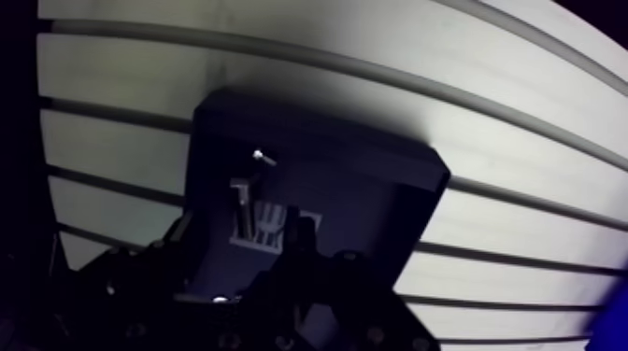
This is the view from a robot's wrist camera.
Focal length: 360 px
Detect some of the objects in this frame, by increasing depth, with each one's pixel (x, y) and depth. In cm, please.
1. metal bolt: [138, 329]; 8.0 cm
2. metal bolt: [375, 335]; 9.0 cm

